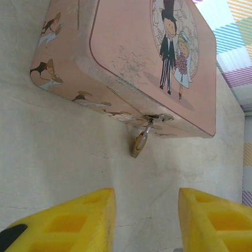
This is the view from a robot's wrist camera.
How far does the padlock near (139, 143) sit from the gripper fingertips? (in inches)
Distance from the claw tips to the padlock near (139, 143) is estimated at 8 inches.

how far r the fingers from the pink tin near (131, 51)
(in inches)
The pink tin near (131, 51) lies roughly 5 inches from the fingertips.

